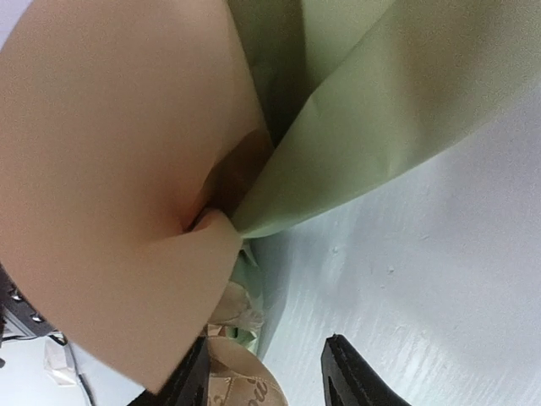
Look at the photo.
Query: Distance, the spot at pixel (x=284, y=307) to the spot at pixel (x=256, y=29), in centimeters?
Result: Looks like 13.2 cm.
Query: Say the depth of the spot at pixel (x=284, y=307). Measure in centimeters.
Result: Approximately 15.0 cm.
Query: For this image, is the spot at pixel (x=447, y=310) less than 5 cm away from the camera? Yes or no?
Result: No.
